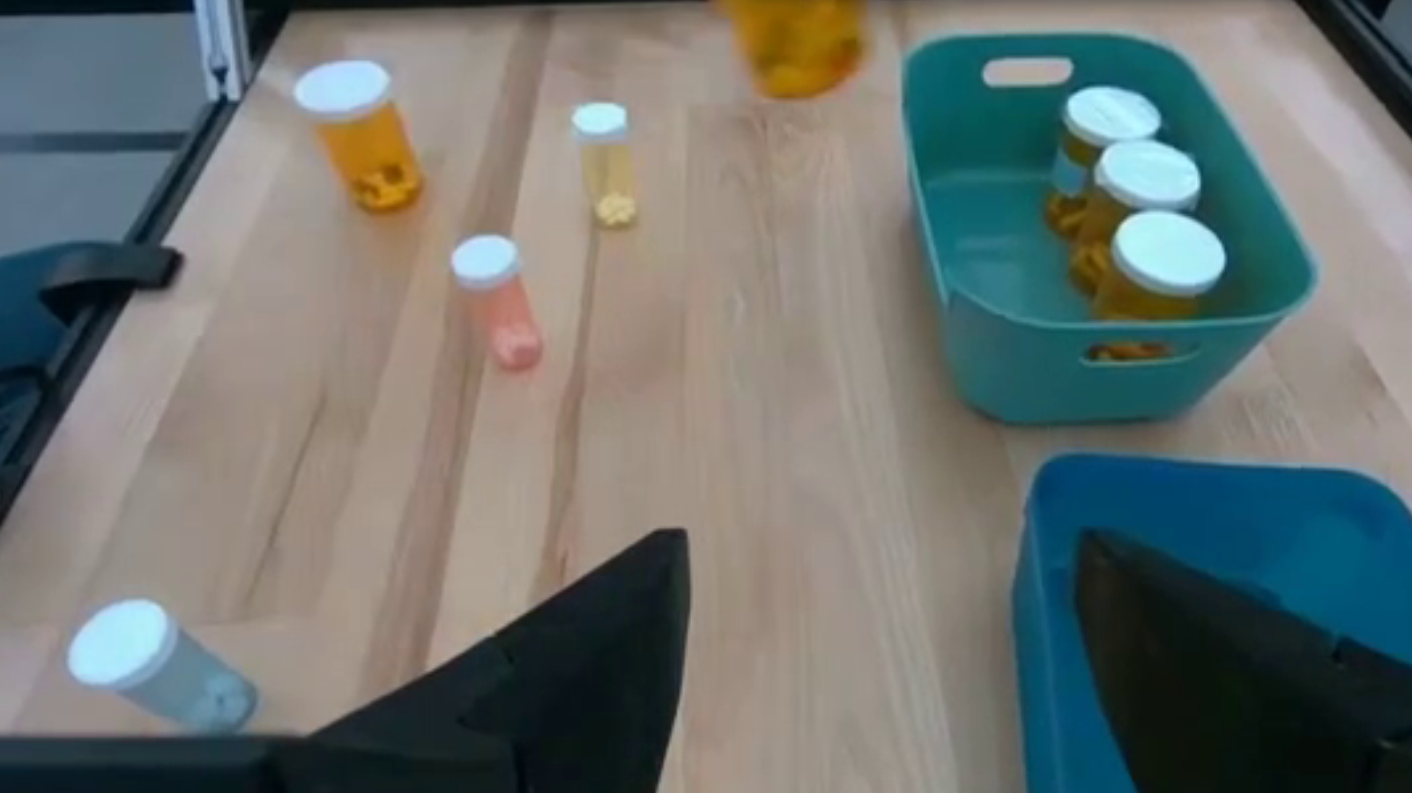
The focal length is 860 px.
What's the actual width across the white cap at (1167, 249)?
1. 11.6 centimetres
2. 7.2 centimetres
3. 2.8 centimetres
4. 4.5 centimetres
4. 4.5 centimetres
